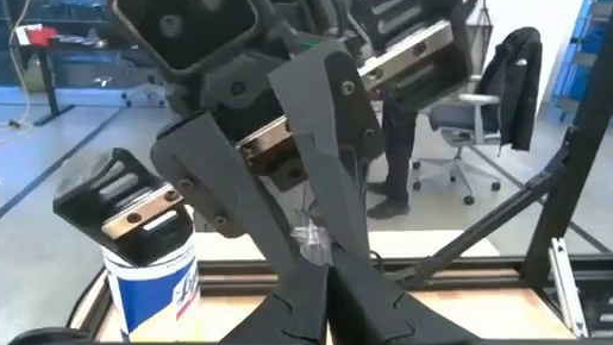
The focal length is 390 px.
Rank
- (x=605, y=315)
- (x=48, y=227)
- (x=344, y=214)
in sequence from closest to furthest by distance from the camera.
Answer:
(x=344, y=214), (x=605, y=315), (x=48, y=227)

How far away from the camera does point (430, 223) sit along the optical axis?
251.9cm

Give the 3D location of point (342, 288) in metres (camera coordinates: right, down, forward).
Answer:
(0.008, 0.025, 0.083)

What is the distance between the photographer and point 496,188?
3012 millimetres

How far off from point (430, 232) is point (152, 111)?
4.128 metres

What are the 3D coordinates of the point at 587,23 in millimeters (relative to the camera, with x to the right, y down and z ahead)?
(2825, -1502, 3990)

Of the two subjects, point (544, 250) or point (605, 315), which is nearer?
point (544, 250)

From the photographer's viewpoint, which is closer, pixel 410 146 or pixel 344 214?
pixel 344 214

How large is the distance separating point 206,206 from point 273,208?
0.114 feet

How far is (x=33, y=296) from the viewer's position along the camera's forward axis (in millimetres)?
1725

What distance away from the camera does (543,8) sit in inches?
149.64

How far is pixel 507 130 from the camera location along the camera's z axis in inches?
102.66

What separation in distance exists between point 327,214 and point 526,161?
3.931m

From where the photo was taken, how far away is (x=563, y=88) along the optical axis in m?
4.359

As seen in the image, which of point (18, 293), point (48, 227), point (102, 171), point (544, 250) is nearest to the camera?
point (102, 171)

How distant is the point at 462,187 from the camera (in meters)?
3.007

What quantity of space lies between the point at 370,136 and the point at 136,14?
3.84 inches

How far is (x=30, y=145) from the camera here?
3.310m

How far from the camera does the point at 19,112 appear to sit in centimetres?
402.7

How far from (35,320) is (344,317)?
203.0 cm

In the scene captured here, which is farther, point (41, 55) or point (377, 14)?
point (41, 55)

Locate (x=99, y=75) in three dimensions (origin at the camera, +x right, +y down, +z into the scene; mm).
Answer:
(-2379, -1113, 4349)

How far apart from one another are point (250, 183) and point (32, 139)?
4143 millimetres
